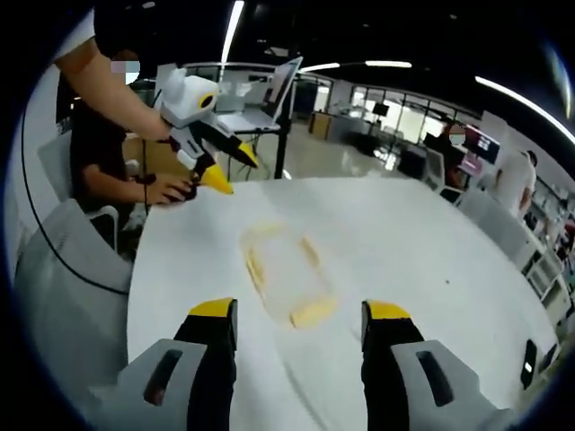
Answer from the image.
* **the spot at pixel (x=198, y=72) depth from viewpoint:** 13.2 feet
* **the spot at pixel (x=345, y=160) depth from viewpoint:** 12.4 feet
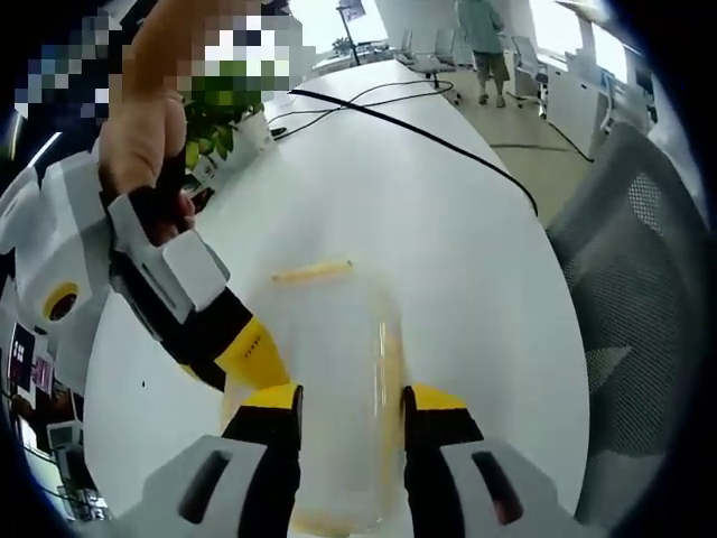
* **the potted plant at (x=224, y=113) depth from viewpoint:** 1.3 feet
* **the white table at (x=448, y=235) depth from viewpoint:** 0.8 feet
